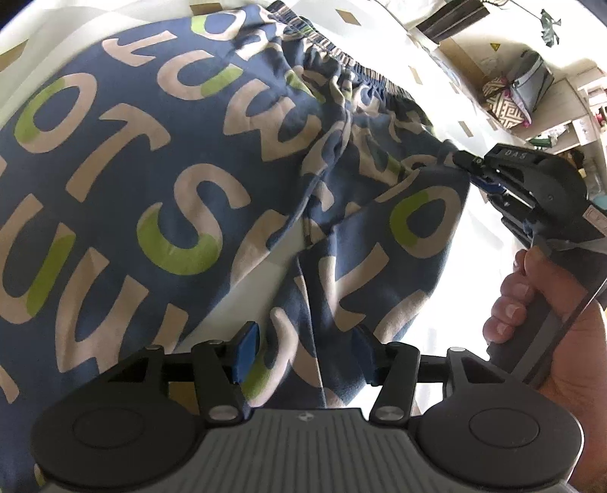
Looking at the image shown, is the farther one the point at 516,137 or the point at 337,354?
the point at 516,137

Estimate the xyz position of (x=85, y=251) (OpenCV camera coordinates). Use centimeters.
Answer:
(-12.4, -0.7, 12.4)

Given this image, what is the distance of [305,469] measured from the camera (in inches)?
1.65

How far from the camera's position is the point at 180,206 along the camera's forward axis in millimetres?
158

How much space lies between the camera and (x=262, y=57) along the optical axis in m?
0.241

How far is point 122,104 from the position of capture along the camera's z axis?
0.143 metres

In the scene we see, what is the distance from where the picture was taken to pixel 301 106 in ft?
0.720

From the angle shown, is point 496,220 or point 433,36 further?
point 433,36

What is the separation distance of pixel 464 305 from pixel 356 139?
0.217 meters

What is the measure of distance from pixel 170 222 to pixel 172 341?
7.0 cm

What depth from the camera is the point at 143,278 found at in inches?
5.54

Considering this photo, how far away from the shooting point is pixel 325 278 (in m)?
0.185

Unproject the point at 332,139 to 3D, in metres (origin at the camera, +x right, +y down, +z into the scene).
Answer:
(0.021, -0.093, 0.199)

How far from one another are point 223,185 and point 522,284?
0.201 meters

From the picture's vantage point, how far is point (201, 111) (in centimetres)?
17.2

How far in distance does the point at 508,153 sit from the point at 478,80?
1995 mm

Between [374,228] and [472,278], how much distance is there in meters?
0.185

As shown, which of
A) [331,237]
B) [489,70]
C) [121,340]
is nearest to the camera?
[121,340]

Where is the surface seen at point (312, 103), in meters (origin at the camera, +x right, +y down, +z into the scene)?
(0.007, -0.146, 0.229)

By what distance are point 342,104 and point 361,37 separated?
26.4 centimetres

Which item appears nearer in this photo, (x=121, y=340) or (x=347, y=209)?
(x=121, y=340)

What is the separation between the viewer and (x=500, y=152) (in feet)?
0.511

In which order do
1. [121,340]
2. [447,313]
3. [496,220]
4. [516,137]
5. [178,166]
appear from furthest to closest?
[516,137] > [496,220] > [447,313] > [178,166] > [121,340]
